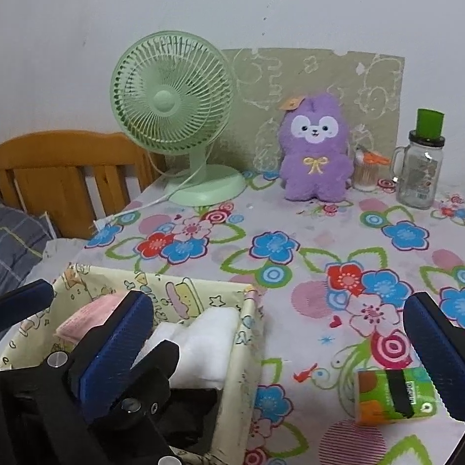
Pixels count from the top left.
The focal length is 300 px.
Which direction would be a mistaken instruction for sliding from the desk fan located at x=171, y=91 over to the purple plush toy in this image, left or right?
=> Left
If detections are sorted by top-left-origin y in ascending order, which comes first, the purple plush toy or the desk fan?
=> The desk fan
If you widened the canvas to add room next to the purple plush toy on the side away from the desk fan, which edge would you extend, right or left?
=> Right
